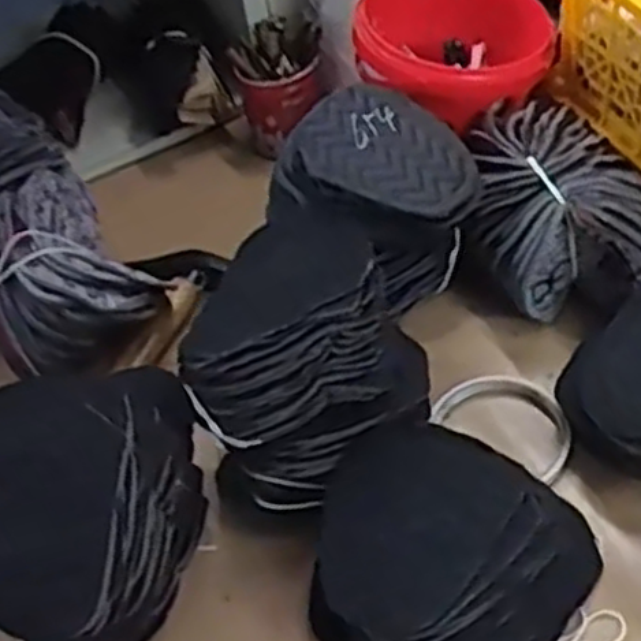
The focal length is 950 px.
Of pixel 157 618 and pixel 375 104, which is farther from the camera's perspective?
pixel 375 104

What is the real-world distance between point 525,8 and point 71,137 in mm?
322

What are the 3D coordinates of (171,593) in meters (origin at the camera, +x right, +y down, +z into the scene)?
(-0.075, 0.137, 0.474)

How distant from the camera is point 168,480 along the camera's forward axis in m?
0.438

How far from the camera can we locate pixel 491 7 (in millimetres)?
643

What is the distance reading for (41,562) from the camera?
402mm

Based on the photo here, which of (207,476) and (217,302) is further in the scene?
(207,476)

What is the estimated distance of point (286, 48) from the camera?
0.685 m

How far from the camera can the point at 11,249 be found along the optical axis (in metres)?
0.525

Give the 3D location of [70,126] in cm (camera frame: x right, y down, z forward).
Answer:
(-16.9, -13.1, 66.7)

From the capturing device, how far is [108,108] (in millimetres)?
710

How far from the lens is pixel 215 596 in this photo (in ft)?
1.598

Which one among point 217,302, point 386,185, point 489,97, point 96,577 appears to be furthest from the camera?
point 489,97

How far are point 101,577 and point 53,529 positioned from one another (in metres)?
0.029

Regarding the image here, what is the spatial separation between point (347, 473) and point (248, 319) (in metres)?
0.102

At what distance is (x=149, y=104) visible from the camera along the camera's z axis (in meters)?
0.723

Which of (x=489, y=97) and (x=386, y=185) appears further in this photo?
(x=489, y=97)

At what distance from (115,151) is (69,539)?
0.363 m

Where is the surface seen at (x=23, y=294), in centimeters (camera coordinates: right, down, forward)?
(-15.7, -1.3, 51.9)

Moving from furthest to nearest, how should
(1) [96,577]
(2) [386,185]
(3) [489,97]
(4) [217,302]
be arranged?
(3) [489,97] → (2) [386,185] → (4) [217,302] → (1) [96,577]

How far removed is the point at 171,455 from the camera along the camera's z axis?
44.2 centimetres

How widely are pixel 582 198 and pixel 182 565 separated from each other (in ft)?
0.986

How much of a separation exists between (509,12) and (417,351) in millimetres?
274
